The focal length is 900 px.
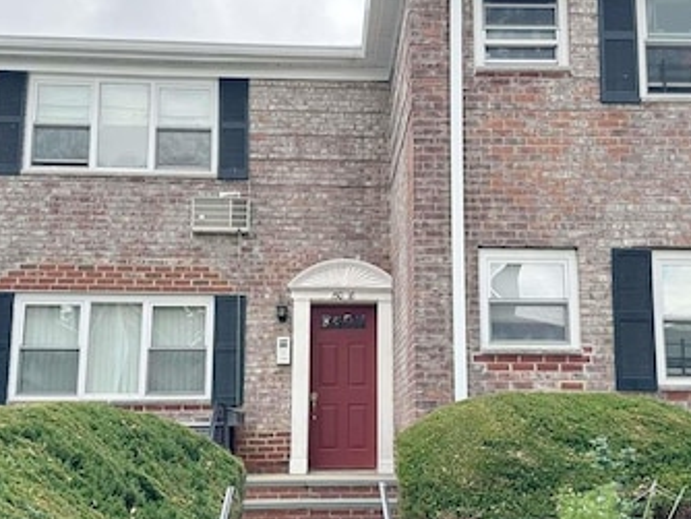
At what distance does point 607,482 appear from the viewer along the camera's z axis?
5523mm

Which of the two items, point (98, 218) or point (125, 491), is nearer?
point (125, 491)

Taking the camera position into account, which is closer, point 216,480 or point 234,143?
point 216,480

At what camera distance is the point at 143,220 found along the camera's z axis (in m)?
11.2

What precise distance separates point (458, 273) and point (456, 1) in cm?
279

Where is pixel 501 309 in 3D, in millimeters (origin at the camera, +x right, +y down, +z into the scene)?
(1532, 487, 8734)

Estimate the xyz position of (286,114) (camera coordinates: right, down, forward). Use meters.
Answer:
(-0.74, -1.83, 11.45)

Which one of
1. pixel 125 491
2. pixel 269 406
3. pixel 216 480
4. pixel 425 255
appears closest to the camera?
pixel 125 491

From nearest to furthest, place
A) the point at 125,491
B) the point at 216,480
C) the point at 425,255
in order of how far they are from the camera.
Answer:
the point at 125,491, the point at 216,480, the point at 425,255

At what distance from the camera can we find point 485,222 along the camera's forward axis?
8.81 metres

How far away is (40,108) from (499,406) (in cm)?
773

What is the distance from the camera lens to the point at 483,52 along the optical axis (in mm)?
9193

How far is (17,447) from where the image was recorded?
4.14 m

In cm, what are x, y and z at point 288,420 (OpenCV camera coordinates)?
(-67, 192, 1065)

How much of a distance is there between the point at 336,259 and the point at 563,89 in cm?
352

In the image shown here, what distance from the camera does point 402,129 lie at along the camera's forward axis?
10.1 metres

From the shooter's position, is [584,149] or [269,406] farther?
[269,406]

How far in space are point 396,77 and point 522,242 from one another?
308 centimetres

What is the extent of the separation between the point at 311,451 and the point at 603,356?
3.78 meters

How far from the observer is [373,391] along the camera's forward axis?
35.3 ft

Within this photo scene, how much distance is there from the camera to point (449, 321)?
8.62m

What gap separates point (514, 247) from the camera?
8.82 metres

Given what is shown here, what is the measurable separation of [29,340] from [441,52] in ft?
19.4
